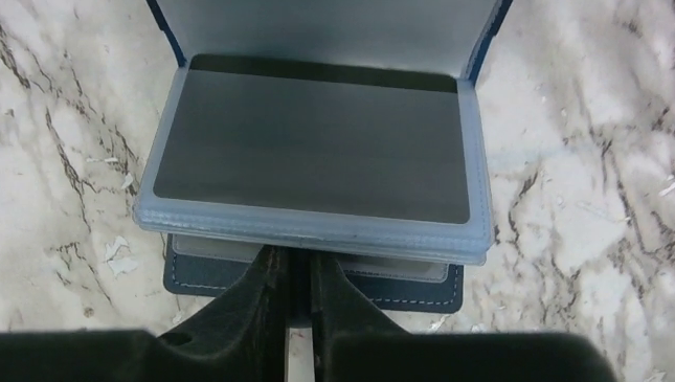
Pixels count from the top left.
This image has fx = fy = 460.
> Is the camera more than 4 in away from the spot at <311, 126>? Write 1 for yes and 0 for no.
1
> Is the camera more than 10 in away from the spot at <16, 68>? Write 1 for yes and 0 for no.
0
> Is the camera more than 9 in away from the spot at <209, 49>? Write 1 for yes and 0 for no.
0
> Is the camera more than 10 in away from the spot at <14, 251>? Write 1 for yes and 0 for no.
0
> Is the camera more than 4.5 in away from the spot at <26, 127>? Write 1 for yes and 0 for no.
1
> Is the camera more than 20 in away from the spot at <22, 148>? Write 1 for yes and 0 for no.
0
